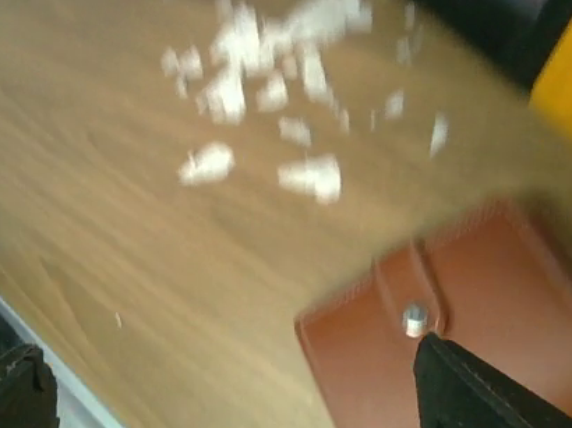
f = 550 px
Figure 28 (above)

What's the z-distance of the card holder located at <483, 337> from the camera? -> 20.4 cm
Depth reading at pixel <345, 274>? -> 25.3 cm
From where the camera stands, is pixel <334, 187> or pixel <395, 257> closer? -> pixel <395, 257>
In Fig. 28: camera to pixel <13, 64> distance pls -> 39.9 cm
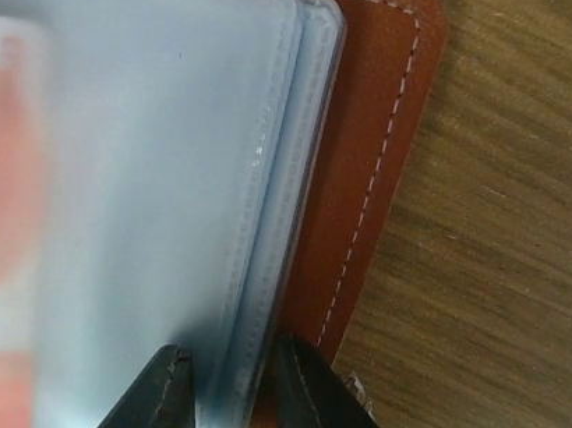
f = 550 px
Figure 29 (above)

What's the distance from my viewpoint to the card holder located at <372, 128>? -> 8.4 cm
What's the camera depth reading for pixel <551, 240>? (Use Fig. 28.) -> 21.0 cm
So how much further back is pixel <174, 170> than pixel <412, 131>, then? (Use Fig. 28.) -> 6.3 cm
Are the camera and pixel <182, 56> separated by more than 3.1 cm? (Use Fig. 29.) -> yes
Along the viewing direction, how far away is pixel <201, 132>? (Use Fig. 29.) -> 7.9 cm
